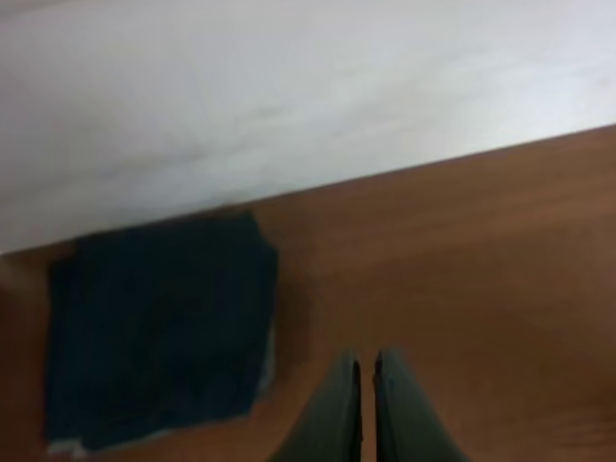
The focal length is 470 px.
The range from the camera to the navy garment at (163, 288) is 58 cm.
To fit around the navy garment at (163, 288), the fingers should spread 26 cm.
